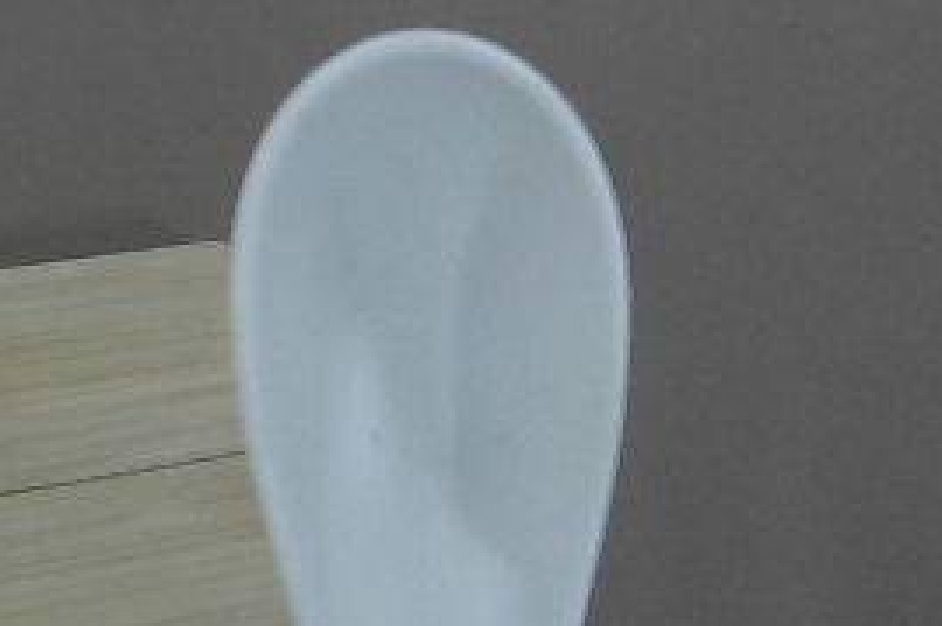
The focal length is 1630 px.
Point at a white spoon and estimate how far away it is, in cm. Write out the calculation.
Pixel: (425, 211)
Endpoints: (264, 505), (604, 505)
Apparent size = 604 - 264 = 340 px
Actual size ~ 3.4 cm
Distance from the camera = focal length * actual size / apparent size = 1630 * 3.4 / 340 = 16.3 cm
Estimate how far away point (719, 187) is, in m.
0.294
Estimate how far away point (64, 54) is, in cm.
27.3
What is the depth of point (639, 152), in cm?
29.2
